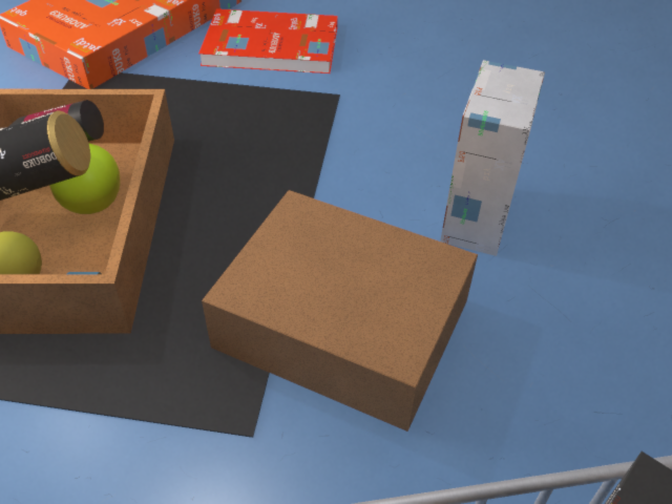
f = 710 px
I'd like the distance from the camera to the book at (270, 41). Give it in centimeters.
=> about 101.7 cm
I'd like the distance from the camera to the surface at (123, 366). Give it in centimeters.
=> about 65.8 cm
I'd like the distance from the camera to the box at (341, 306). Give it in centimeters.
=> about 61.9 cm
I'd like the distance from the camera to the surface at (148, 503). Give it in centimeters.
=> about 57.2 cm
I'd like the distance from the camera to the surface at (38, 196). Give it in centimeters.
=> about 80.9 cm
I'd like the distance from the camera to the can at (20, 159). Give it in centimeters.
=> about 67.7 cm
